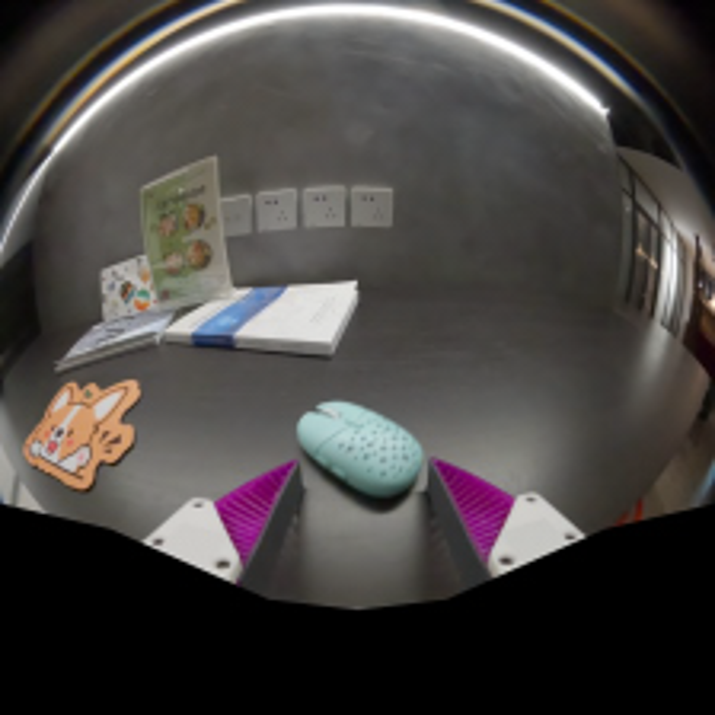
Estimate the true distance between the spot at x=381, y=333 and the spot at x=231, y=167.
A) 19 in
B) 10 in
A
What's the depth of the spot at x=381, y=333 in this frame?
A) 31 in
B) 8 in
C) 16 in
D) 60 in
C
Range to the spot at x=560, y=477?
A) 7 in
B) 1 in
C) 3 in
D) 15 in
A
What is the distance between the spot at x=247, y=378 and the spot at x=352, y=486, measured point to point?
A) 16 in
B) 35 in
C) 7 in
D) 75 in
C
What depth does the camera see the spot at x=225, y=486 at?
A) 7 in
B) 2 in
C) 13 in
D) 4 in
A
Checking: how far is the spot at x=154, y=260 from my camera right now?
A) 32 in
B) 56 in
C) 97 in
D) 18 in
D
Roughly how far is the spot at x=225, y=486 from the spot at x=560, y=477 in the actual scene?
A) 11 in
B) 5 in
A
